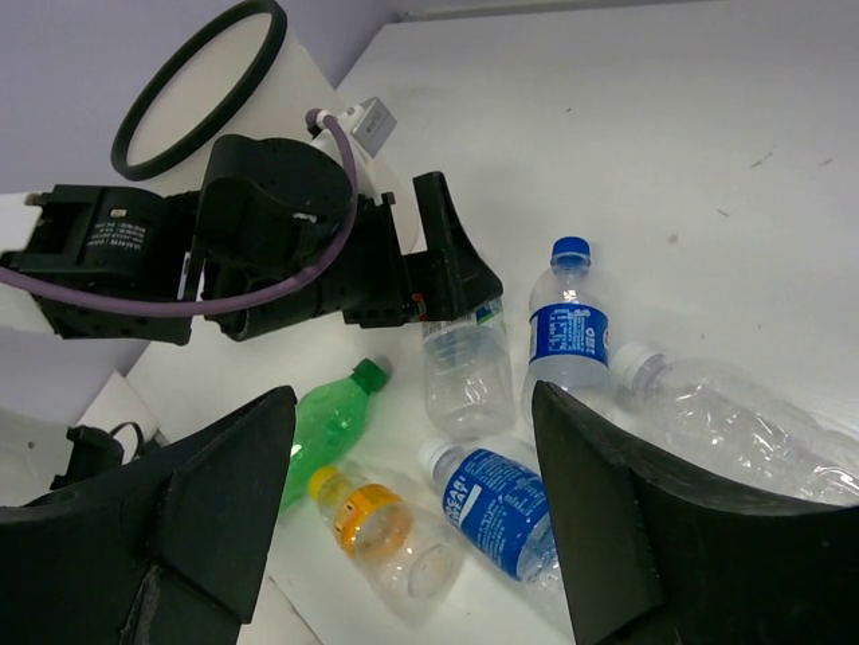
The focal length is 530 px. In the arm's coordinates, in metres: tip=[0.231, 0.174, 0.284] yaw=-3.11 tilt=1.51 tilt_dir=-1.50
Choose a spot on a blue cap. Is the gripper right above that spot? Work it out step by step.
Blue cap: at (568, 245)
Where the gripper would land: (627, 567)
Gap right in the image: about 0.015 m (as if seen from straight overhead; perspective puts the point's pixel left of the landing spot)
Gap up in the image: about 0.226 m
Image right, in the arm's axes = (cos(yaw), sin(yaw)) = (cos(-3.11), sin(-3.11)) = (-1.000, -0.032)
Image up, in the arm's axes = (-sin(yaw), cos(yaw)) = (0.032, -1.000)
Move = gap right * image right + gap up * image up = 0.015 * (-1.000, -0.032) + 0.226 * (0.032, -1.000) = (-0.008, -0.226) m
New position = tip + move = (0.231, 0.174) + (-0.008, -0.226) = (0.223, -0.052) m
Length of the move = sqrt((-0.008)^2 + (-0.226)^2) = 0.226 m
Lined up (within 0.02 m)? 0.226 >= 0.02, so no
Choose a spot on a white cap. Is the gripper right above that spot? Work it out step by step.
White cap: at (634, 355)
Where the gripper would land: (627, 567)
Gap right in the image: about 0.041 m
Gap up in the image: about 0.117 m
Image right, in the arm's axes = (cos(yaw), sin(yaw)) = (cos(-3.11), sin(-3.11)) = (-1.000, -0.032)
Image up, in the arm's axes = (-sin(yaw), cos(yaw)) = (0.032, -1.000)
Move = gap right * image right + gap up * image up = 0.041 * (-1.000, -0.032) + 0.117 * (0.032, -1.000) = (-0.037, -0.118) m
New position = tip + move = (0.231, 0.174) + (-0.037, -0.118) = (0.194, 0.056) m
Length of the move = sqrt((-0.037)^2 + (-0.118)^2) = 0.124 m
Lined up (within 0.02 m)? 0.124 >= 0.02, so no
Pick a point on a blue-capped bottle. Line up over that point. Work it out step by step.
Blue-capped bottle: at (568, 319)
Where the gripper would land: (627, 567)
Gap right in the image: about 0.006 m (as if seen from straight overhead; perspective puts the point's pixel left of the landing spot)
Gap up in the image: about 0.150 m
Image right, in the arm's axes = (cos(yaw), sin(yaw)) = (cos(-3.11), sin(-3.11)) = (-1.000, -0.032)
Image up, in the arm's axes = (-sin(yaw), cos(yaw)) = (0.032, -1.000)
Move = gap right * image right + gap up * image up = 0.006 * (-1.000, -0.032) + 0.150 * (0.032, -1.000) = (-0.001, -0.150) m
New position = tip + move = (0.231, 0.174) + (-0.001, -0.150) = (0.230, 0.024) m
Length of the move = sqrt((-0.001)^2 + (-0.150)^2) = 0.150 m
Lined up already (within 0.02 m)? 0.150 >= 0.02, so no
